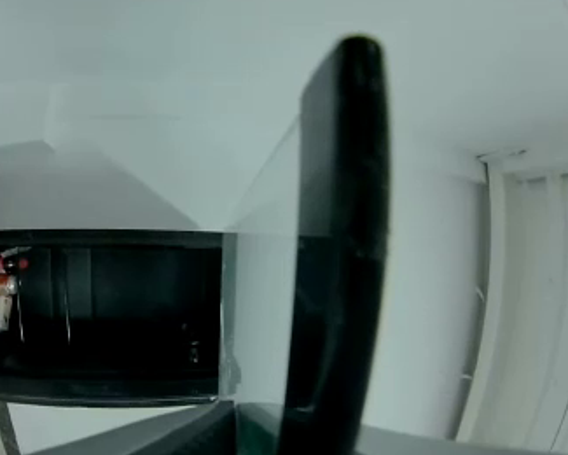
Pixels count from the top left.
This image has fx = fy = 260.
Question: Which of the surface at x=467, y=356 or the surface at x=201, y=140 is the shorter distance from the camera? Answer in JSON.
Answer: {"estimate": "surface at x=201, y=140"}

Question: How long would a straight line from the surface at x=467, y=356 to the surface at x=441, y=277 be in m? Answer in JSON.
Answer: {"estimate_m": 0.67}

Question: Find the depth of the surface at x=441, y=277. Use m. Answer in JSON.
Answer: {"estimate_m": 1.41}

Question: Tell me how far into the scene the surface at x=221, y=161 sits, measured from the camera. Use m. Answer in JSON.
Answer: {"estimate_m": 1.00}

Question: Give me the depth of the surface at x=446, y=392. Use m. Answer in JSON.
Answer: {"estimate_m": 1.42}

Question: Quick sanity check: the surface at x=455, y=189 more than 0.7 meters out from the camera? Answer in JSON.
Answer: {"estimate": true}

